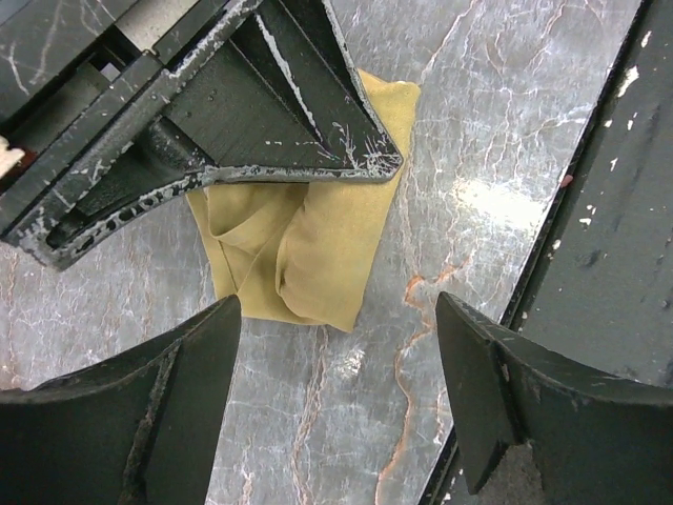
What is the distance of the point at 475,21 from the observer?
18.1 cm

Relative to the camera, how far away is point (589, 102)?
17.0 cm

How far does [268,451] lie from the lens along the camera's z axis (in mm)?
195

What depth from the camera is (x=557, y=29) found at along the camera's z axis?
6.84 inches

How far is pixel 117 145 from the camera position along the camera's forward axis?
0.085 meters

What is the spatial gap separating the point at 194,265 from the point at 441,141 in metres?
0.133

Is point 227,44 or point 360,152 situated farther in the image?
point 360,152

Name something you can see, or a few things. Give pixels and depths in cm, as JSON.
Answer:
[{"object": "table", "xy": [442, 138], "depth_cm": 18.3}]

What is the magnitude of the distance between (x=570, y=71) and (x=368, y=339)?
0.473 ft

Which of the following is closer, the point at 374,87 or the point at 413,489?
the point at 374,87

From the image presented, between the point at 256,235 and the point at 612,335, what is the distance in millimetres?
155

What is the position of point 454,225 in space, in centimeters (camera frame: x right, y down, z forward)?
(4.9, -1.3, 18.0)

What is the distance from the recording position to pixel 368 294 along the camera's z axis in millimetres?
187

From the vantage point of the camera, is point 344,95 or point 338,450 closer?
point 344,95

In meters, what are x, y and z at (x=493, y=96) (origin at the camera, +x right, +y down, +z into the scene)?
(0.066, -0.069, 0.178)

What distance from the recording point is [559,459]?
0.218 feet

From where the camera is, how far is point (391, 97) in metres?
0.156

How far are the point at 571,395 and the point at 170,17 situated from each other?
11.2cm
